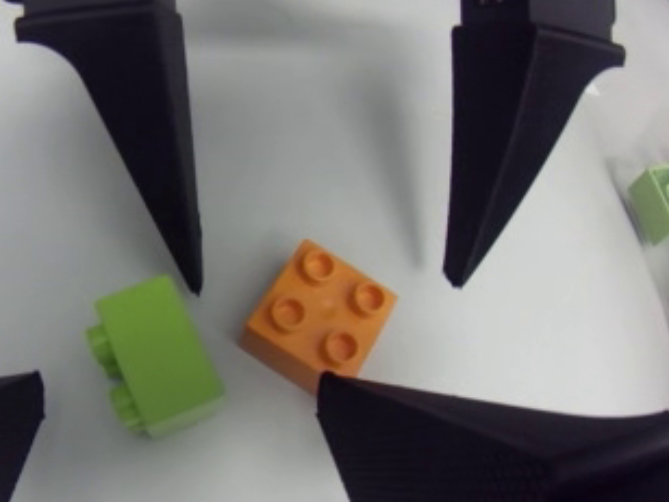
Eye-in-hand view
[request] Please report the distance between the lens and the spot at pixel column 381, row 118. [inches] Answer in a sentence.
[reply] The estimated depth of the spot at pixel column 381, row 118 from the camera is 7.7 in.
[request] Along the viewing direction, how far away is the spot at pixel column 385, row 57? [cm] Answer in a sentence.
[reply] Measured from the camera, the spot at pixel column 385, row 57 is 21.7 cm away.
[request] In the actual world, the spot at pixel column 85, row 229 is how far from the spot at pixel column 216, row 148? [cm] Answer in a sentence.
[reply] The direct distance between the spot at pixel column 85, row 229 and the spot at pixel column 216, row 148 works out to 5.4 cm.
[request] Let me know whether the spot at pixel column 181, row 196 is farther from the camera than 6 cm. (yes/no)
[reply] yes
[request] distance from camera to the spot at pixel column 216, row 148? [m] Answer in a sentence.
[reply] The spot at pixel column 216, row 148 sits 0.168 m from the camera.
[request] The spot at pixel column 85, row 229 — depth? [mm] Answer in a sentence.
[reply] The spot at pixel column 85, row 229 appears at a camera distance of 141 mm.
